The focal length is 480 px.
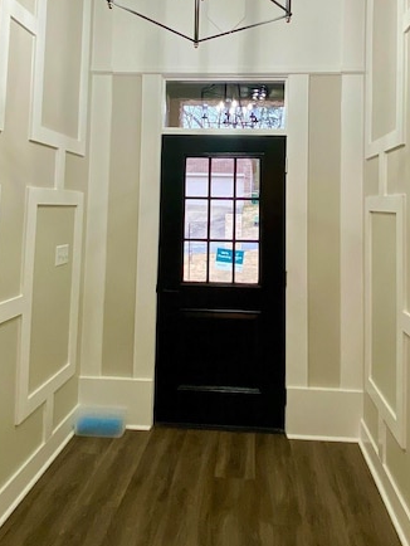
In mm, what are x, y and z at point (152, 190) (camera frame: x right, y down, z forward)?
(-357, -588, 3249)

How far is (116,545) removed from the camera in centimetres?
232

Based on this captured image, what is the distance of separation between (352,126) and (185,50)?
1.25 m

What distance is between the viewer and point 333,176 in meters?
3.10

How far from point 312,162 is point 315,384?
1.45 meters

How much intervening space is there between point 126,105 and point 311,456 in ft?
8.31

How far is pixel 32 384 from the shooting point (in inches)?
106

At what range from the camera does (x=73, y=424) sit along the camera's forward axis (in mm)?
3336

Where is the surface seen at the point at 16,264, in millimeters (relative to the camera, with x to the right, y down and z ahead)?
(-922, -63, 2407)

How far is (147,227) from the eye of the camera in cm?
328

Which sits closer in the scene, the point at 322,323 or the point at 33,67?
the point at 33,67

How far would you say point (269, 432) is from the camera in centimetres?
335

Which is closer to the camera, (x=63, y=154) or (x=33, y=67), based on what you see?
(x=33, y=67)

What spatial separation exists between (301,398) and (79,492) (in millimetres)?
1417

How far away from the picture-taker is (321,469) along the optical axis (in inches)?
115

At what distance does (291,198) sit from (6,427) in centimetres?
206

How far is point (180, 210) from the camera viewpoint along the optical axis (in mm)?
3282

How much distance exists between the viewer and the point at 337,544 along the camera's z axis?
2.33 meters

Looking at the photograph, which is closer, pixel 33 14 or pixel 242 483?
pixel 33 14

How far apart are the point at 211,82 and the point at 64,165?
1171 mm

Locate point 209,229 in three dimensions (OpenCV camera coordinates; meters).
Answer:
(0.03, -0.32, 3.28)
